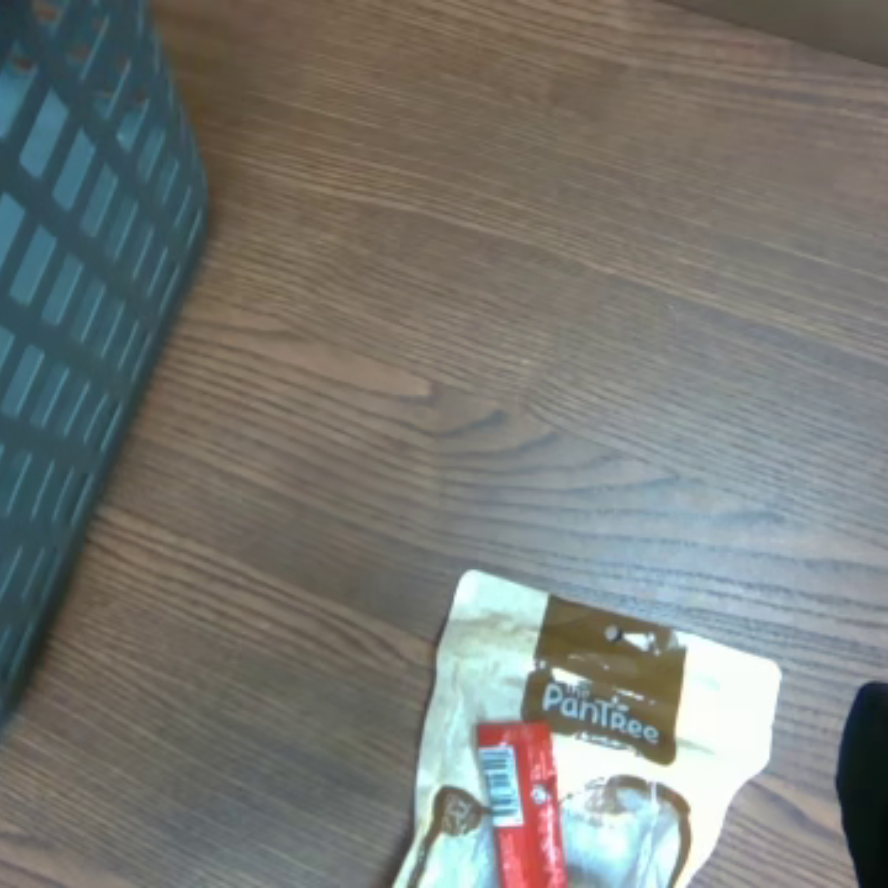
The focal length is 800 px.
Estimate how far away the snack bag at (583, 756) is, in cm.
36.7
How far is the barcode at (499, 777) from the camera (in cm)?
33.7
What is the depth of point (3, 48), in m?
0.22
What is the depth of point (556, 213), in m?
0.43
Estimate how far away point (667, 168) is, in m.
0.43
